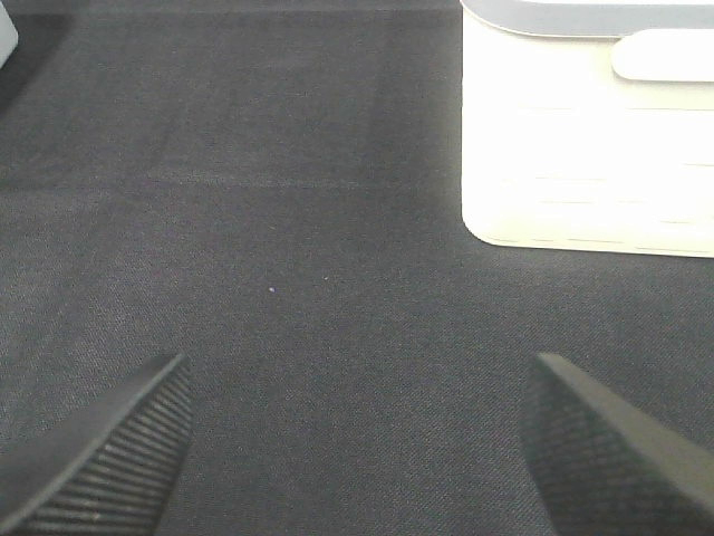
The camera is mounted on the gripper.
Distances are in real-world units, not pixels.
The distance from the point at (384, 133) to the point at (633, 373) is 29.2 centimeters.
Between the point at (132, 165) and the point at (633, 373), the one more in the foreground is the point at (633, 373).
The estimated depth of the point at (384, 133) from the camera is 52.6 centimeters.
